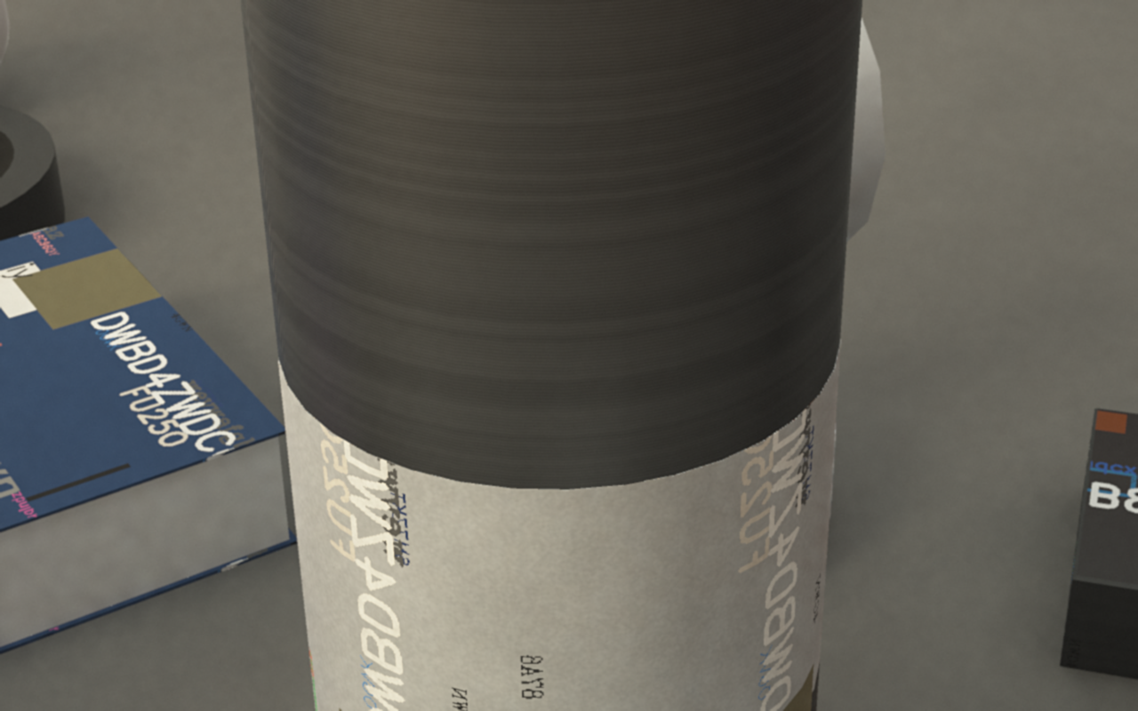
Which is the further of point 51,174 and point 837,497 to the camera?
point 51,174

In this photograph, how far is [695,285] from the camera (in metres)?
0.273

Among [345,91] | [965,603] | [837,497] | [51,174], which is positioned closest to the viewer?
[345,91]

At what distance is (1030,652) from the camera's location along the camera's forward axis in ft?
1.609

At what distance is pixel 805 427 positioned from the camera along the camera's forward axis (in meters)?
0.304

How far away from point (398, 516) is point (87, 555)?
223 millimetres

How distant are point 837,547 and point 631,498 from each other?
0.812 ft

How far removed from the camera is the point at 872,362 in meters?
0.601

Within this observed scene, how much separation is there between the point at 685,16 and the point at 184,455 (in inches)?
11.10

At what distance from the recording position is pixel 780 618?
319mm

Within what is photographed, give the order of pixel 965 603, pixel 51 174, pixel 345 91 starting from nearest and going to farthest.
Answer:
pixel 345 91, pixel 965 603, pixel 51 174

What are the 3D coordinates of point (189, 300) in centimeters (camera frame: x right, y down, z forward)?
(-11.8, -1.7, 63.6)

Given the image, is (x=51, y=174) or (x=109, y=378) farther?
(x=51, y=174)

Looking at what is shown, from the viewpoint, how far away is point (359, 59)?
25.9 cm

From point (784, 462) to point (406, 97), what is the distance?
83mm

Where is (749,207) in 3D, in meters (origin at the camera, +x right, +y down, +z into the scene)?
(0.024, -0.020, 0.272)

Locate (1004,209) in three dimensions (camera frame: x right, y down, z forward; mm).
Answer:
(144, -48, 679)

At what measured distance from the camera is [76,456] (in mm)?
504

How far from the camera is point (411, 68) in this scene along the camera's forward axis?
0.256 metres

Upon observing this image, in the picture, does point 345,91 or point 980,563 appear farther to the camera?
point 980,563

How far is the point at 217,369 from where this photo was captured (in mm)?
537

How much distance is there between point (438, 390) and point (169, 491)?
0.780ft
